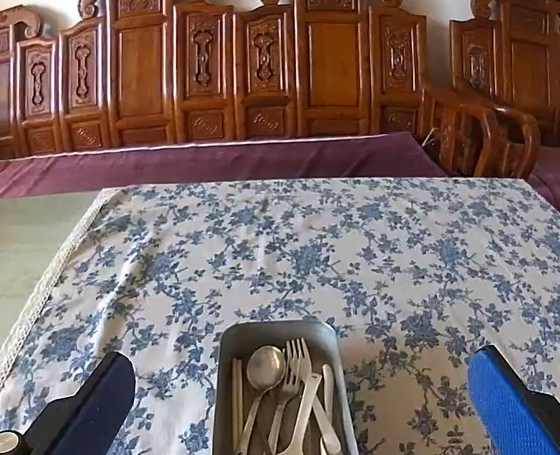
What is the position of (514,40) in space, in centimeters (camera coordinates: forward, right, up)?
(133.8, 91.6, 74.9)

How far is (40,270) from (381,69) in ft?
4.175

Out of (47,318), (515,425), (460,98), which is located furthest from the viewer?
(460,98)

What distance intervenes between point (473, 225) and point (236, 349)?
1.651 feet

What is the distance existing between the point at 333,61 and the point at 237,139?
17.70 inches

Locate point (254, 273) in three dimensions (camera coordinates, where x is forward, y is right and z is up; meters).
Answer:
(0.609, -0.037, -0.067)

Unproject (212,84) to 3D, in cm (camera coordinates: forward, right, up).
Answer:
(142.9, -24.6, 51.4)

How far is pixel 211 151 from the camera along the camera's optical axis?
1.380 metres

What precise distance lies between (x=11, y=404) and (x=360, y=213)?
25.44 inches

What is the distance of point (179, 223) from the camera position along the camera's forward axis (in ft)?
2.434

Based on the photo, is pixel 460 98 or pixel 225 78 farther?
pixel 225 78

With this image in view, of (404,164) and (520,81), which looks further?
(520,81)

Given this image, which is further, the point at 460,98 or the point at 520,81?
the point at 520,81

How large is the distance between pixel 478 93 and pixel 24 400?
1.543 metres

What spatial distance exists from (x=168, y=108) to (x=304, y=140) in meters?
0.515

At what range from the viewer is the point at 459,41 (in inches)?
53.72

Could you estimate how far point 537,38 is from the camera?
132.3 centimetres

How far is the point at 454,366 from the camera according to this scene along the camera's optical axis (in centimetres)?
43.8

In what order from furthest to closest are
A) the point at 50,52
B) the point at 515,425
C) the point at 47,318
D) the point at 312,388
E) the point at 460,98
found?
the point at 50,52
the point at 460,98
the point at 47,318
the point at 312,388
the point at 515,425

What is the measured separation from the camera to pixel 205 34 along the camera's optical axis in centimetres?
137.5

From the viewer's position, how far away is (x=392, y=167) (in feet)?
4.006

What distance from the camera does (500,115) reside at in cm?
102.6

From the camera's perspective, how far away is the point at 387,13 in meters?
1.335
